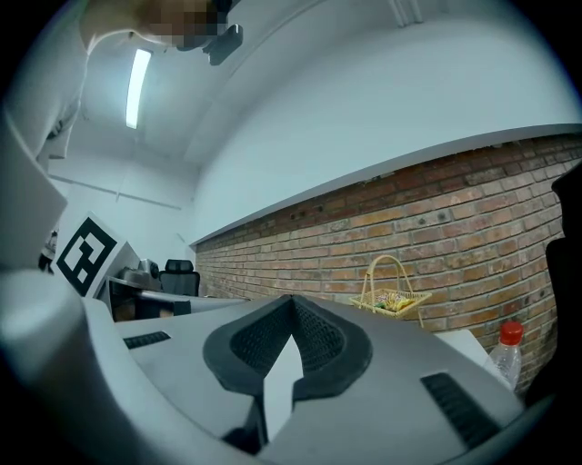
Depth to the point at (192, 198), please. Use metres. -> 2.465 metres
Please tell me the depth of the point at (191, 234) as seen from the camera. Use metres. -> 2.135 metres
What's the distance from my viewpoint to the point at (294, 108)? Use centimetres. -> 83.7 centimetres
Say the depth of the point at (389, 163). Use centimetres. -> 43.8 centimetres
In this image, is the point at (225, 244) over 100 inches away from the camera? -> nope
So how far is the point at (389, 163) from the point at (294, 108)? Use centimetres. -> 83.6 centimetres
